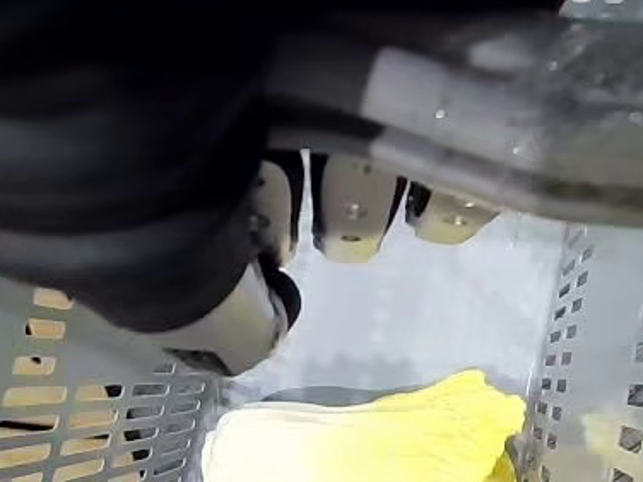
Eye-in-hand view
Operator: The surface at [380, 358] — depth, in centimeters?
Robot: about 36.5 centimeters
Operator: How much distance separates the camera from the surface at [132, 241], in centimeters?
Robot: about 6.0 centimeters
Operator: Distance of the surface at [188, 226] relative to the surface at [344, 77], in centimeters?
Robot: about 2.5 centimeters
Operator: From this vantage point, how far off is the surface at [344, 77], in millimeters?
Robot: about 58 millimeters
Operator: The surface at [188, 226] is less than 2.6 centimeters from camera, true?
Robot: no
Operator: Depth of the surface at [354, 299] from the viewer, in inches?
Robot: about 14.9 inches
